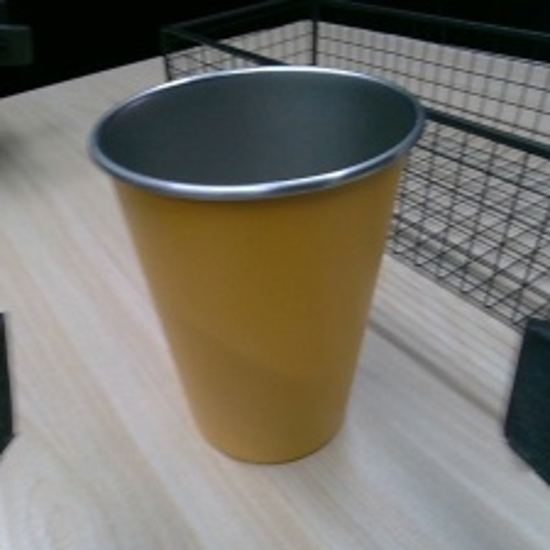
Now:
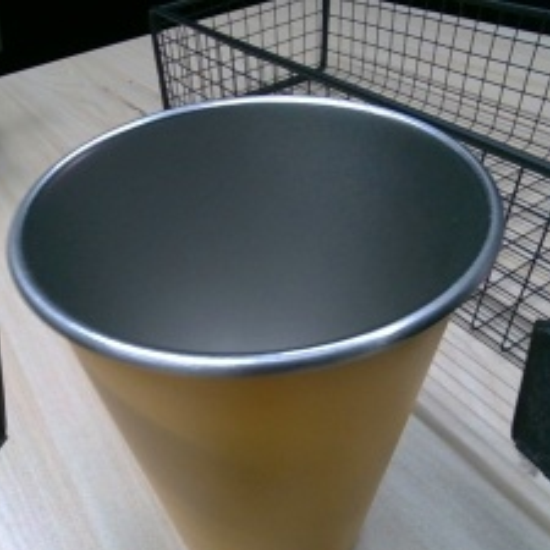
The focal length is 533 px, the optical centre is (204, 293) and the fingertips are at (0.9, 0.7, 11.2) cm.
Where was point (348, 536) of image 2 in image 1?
[335, 415]
